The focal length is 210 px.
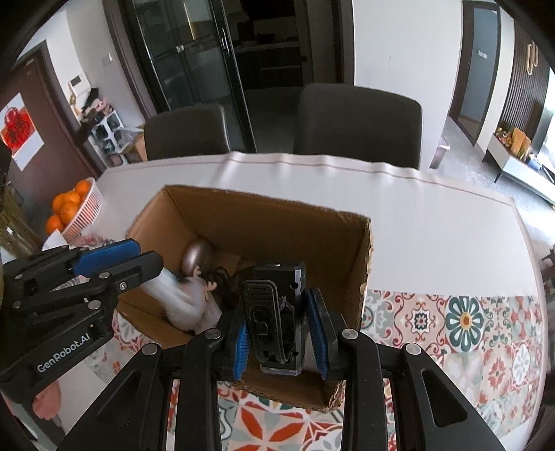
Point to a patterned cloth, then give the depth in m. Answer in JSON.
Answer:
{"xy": [451, 330], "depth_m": 0.219}

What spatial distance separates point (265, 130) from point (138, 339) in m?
2.044

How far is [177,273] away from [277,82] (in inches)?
126.55

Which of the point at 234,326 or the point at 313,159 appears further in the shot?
the point at 313,159

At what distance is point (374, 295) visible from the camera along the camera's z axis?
0.899 ft

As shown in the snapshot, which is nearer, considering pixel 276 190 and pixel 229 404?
pixel 229 404

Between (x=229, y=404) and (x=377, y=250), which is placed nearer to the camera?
(x=229, y=404)

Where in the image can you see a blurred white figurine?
[189, 305]

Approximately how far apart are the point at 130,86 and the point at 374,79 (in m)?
1.699

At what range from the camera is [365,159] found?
1.821ft

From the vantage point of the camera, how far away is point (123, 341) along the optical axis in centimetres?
26.8

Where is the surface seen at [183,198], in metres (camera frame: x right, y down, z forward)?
(-0.115, -0.048, 0.232)

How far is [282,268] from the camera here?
110mm

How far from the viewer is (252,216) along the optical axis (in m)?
0.215

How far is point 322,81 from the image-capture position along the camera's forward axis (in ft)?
3.579

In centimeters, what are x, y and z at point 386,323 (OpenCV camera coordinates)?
(14.4, 11.5, 25.0)

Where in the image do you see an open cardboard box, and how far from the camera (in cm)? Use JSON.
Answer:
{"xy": [264, 212], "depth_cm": 20.3}

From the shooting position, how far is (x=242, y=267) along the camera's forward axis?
30.9cm

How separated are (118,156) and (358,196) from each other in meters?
2.001

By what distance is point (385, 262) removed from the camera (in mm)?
299
